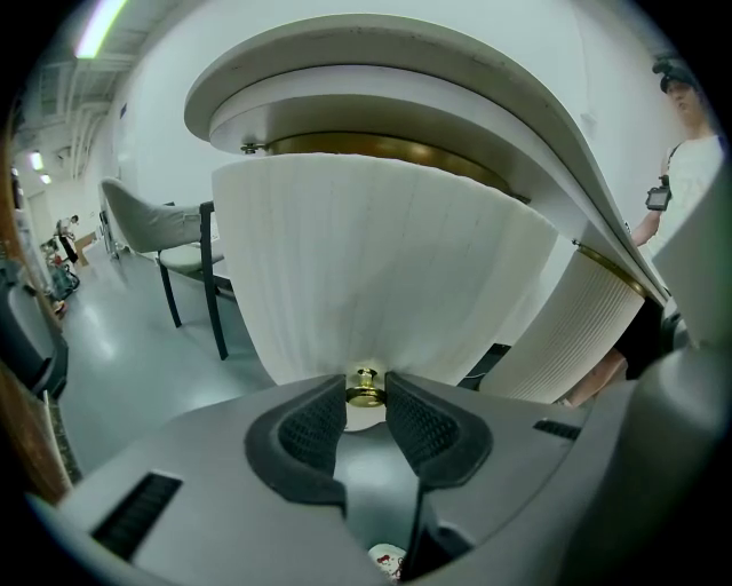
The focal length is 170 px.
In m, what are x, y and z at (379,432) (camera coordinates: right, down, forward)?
(0.054, 0.529, 0.528)

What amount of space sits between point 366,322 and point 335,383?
43 mm

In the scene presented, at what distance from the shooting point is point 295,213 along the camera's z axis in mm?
75

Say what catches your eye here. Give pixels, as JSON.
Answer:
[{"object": "dark chair", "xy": [173, 247]}]

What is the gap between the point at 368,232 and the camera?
0.249 feet

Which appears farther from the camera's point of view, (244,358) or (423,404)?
(244,358)

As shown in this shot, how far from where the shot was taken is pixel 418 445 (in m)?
0.070

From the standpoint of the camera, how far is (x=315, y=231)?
0.079 m

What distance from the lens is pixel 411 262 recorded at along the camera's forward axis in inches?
3.22

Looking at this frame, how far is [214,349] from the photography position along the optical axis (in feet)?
2.225

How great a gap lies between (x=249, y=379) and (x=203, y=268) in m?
0.485

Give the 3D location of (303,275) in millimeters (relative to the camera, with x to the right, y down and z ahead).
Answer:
(-34, -7, 93)

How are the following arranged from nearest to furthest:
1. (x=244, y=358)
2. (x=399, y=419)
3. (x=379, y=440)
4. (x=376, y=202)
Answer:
(x=376, y=202) → (x=399, y=419) → (x=379, y=440) → (x=244, y=358)

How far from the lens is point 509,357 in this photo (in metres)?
0.504

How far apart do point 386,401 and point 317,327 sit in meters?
0.068

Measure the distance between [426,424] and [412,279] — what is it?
73mm

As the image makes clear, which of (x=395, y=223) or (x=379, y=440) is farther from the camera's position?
(x=379, y=440)

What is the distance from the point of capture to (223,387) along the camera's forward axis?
548 mm
